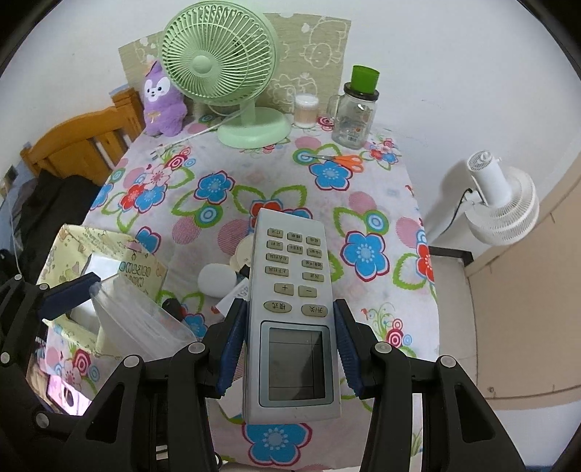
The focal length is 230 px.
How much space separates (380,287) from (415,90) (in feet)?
1.676

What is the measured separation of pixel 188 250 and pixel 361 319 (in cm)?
27.6

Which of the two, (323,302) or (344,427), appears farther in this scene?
(344,427)

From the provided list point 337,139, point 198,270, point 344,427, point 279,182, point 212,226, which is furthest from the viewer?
point 337,139

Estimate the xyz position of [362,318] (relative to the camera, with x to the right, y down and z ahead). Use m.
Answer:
(0.099, 0.112, 0.282)

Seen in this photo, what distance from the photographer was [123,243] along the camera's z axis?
23.1 centimetres

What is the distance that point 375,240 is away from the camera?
346mm

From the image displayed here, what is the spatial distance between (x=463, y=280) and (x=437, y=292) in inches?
10.06

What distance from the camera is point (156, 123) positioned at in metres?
0.449

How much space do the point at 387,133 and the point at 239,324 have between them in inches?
23.85

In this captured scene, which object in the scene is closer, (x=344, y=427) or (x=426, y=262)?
(x=344, y=427)

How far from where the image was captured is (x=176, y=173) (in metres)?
0.414

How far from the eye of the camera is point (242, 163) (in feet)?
1.404

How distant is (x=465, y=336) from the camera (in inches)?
35.91

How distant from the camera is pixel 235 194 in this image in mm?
385

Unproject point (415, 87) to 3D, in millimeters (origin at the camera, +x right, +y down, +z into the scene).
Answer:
(319, -388, 420)

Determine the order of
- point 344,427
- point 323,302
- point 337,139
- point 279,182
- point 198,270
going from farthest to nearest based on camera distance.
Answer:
1. point 337,139
2. point 279,182
3. point 198,270
4. point 344,427
5. point 323,302

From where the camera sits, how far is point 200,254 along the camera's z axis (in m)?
0.323

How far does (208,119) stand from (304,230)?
552 mm

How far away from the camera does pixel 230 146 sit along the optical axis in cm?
45.7

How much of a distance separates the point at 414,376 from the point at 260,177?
396 mm

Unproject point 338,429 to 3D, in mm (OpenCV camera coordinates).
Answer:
(62, 243, 201)

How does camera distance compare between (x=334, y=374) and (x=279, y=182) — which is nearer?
(x=334, y=374)
